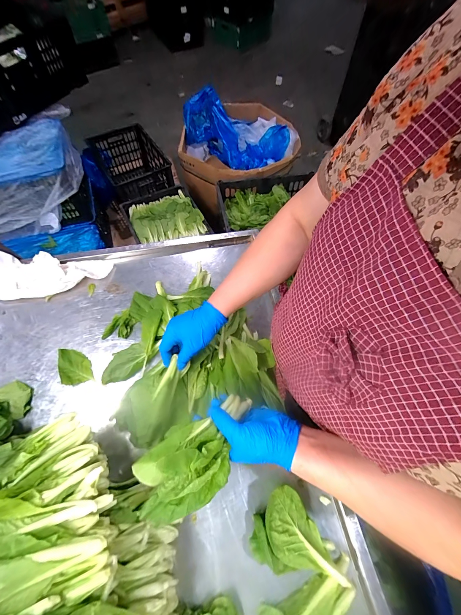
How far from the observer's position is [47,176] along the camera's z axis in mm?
907

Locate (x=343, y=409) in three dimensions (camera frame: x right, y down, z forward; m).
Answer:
(0.116, 0.104, 0.264)

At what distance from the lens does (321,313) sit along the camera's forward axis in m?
0.28

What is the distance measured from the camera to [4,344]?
0.55m

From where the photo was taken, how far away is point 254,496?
46.0 cm

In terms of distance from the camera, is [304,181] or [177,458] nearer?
[177,458]

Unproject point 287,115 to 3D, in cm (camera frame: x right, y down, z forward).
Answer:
(46.4, -157.0, 211.0)

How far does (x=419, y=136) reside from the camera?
0.19 meters

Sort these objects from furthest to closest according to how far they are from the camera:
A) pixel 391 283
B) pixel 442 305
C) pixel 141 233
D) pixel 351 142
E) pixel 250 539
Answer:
1. pixel 141 233
2. pixel 250 539
3. pixel 351 142
4. pixel 391 283
5. pixel 442 305

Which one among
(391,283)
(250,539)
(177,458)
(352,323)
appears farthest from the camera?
(250,539)

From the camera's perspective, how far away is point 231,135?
1.35 metres

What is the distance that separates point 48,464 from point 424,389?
462 mm

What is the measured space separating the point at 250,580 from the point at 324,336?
1.389ft

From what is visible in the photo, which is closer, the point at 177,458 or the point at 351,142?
the point at 351,142

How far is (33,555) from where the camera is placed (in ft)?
0.89

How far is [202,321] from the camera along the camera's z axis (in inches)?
17.71

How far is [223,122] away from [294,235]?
1235 mm

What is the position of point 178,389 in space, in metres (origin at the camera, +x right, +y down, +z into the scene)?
(-0.102, 0.160, 0.503)

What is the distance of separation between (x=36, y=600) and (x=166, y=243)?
613 mm

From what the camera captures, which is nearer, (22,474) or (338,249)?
(338,249)

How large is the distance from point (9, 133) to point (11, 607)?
124.9 cm

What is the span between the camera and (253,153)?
1361 millimetres

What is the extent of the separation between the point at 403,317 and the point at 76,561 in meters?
0.42
